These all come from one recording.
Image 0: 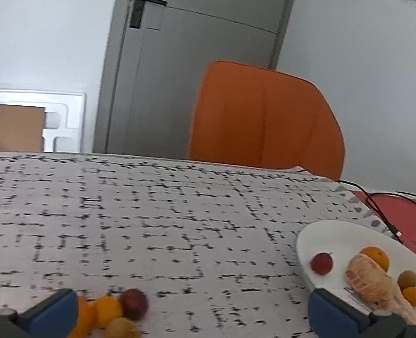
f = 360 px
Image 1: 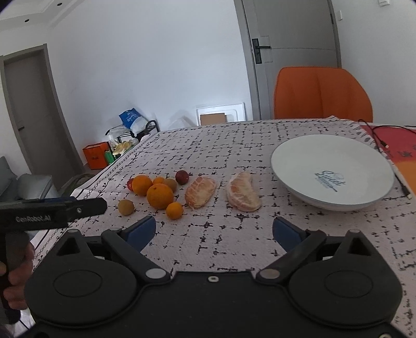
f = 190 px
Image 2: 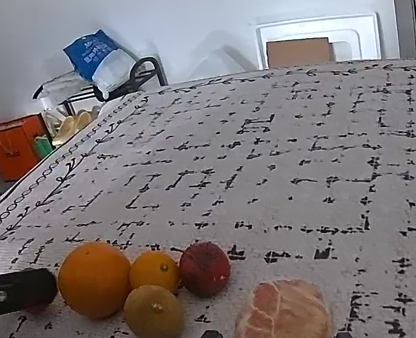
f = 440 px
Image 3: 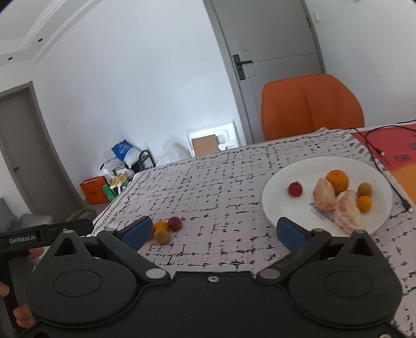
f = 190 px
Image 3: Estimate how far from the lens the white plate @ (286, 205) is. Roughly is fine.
289mm
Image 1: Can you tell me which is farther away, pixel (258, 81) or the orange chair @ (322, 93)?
Pixel (258, 81)
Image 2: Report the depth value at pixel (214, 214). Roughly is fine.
258mm
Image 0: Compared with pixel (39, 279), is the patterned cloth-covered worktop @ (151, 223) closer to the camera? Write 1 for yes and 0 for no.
0
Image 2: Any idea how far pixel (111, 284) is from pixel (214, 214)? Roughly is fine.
78mm
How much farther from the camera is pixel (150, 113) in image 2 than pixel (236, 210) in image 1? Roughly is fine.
201mm
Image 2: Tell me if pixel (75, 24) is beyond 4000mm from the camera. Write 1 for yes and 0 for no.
0
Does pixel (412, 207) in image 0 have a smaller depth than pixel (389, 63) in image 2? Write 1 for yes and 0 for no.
0
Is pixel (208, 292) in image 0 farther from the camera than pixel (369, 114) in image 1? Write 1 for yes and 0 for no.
0
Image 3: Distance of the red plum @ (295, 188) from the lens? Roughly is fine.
299mm
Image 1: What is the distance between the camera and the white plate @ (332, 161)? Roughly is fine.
304mm
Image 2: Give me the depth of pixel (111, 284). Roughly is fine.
207mm
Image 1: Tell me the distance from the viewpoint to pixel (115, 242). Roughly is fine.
74mm
